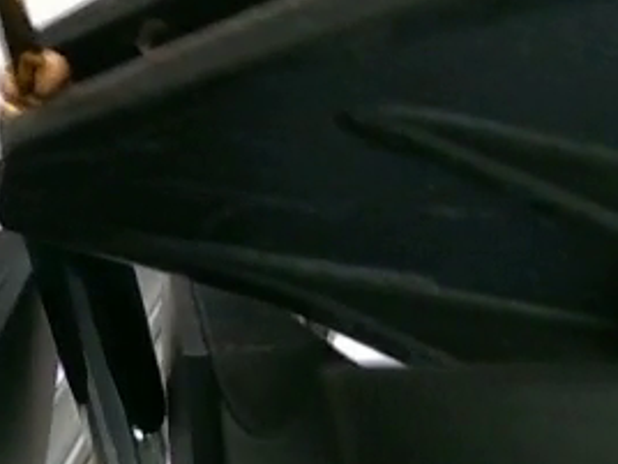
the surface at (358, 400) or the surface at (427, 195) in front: surface at (358, 400)
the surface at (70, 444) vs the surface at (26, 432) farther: surface at (70, 444)
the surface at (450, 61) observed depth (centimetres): 7.2
